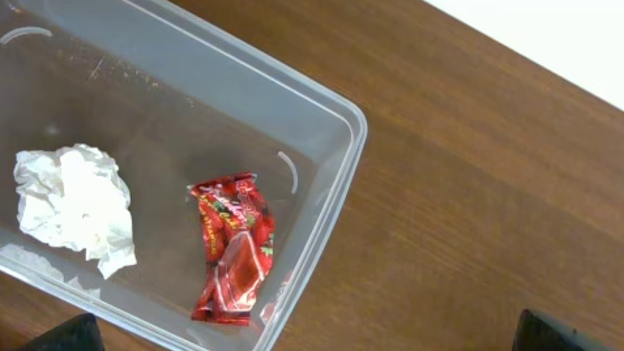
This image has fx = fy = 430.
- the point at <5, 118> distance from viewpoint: 33.4 cm
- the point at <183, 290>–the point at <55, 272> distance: 9.1 cm
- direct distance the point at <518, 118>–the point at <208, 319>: 35.9 cm
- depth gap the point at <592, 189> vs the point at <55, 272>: 13.1 cm
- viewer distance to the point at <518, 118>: 43.8 cm
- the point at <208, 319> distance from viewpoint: 30.5 cm
